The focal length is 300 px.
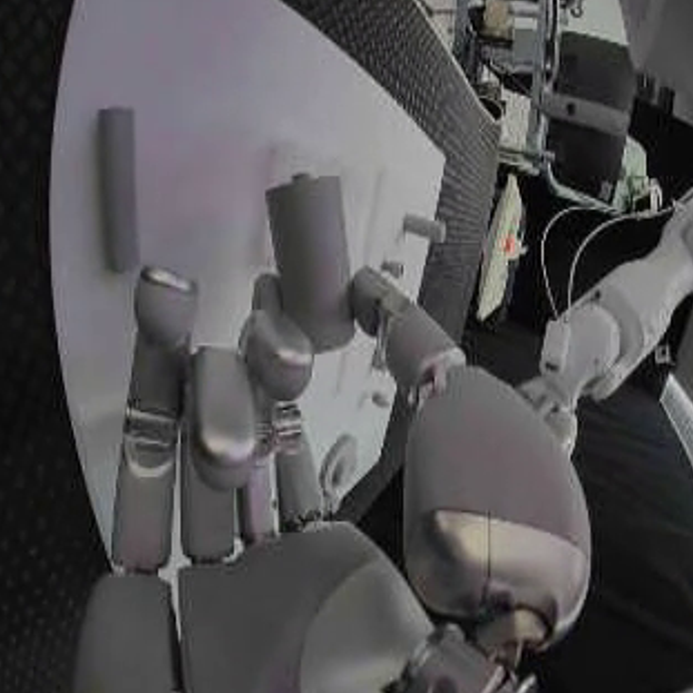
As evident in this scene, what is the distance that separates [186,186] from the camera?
11.9cm

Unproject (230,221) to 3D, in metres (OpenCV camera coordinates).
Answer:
(-0.060, -0.053, 0.145)

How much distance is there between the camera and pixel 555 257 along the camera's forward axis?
1928 mm

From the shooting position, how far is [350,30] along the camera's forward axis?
0.165m

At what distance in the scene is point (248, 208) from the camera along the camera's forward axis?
0.494ft

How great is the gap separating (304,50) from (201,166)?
86mm

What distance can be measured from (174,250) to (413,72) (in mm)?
256

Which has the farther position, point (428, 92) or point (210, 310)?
point (428, 92)

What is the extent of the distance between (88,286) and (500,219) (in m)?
1.431

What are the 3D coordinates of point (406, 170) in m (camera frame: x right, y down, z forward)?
(0.061, -0.140, 0.277)

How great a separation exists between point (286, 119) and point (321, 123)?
30 mm

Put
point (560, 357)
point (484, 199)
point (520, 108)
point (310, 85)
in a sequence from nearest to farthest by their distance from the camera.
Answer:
point (310, 85), point (560, 357), point (484, 199), point (520, 108)

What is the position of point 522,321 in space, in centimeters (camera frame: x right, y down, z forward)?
(137.3, -15.6, 212.0)

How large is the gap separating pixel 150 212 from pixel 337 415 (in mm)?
239

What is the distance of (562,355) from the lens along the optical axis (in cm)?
34.3

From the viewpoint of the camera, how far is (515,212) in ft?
4.503

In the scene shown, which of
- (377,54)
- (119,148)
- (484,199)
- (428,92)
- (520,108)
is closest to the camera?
(119,148)

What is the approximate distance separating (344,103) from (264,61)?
7.1 centimetres

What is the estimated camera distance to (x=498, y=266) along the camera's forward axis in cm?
137.5

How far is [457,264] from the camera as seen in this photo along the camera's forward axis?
0.519 m

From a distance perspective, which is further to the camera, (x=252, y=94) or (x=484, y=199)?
(x=484, y=199)

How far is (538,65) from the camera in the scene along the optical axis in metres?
0.783

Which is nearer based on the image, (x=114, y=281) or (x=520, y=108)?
(x=114, y=281)
